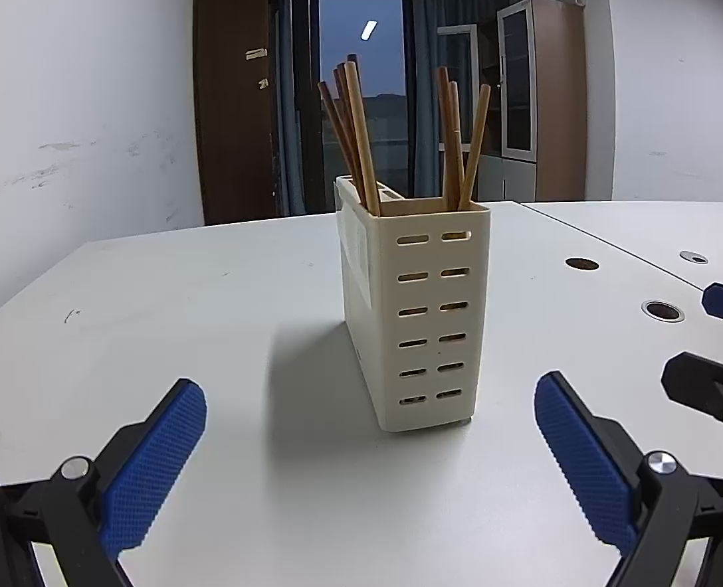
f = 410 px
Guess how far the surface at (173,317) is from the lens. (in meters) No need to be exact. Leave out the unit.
0.5
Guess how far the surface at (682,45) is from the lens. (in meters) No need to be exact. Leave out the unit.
1.6
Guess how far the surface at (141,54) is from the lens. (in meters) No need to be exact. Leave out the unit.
1.2
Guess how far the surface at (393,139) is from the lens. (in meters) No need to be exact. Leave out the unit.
3.1
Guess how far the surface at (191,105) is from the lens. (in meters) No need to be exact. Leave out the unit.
1.9
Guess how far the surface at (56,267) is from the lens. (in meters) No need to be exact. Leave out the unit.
0.7
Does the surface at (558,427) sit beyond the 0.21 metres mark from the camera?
No.
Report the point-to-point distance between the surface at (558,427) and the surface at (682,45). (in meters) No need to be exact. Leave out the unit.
2.9
